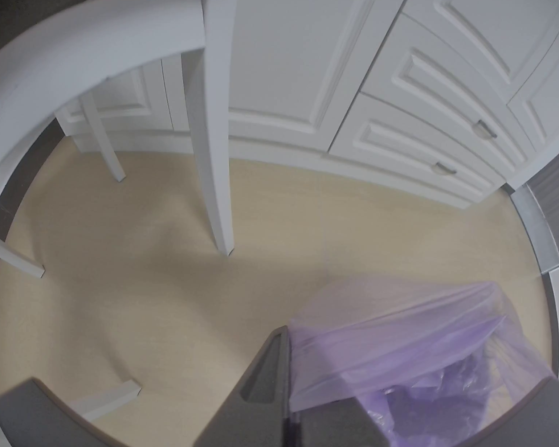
**Estimate the extra distance from the camera to the spot at <203, 285> compared with the spot at <230, 382>.**
82 millimeters.

**Estimate the extra distance from the camera to the spot at <422, 249> compared with the spot at <239, 237>.**
84 millimeters.

**Estimate the extra distance from the camera to the spot at <329, 68> compared with the spot at <185, 377>.**
44 millimeters.

**I need to know: is the spot at <220, 348> over 400 millimeters from the camera? (Y/N)**
N.

**Say how far the spot at <230, 382> is from the spot at <422, 249>.**
616 millimeters.

